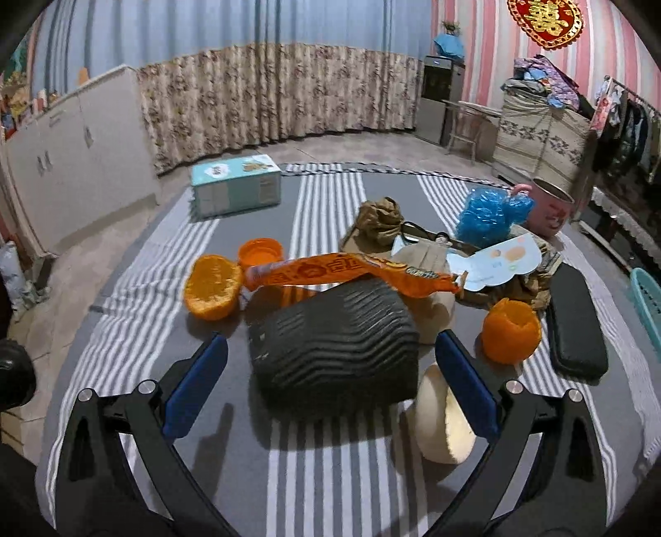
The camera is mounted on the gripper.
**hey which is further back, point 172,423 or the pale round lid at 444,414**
The pale round lid at 444,414

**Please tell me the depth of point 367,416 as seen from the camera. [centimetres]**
12.7 cm

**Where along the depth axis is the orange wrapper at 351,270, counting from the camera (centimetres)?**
14.0 cm

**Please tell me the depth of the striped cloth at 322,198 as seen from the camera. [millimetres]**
313 mm

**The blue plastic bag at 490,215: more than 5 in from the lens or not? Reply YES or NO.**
YES

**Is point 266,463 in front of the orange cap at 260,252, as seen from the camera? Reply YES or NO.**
YES

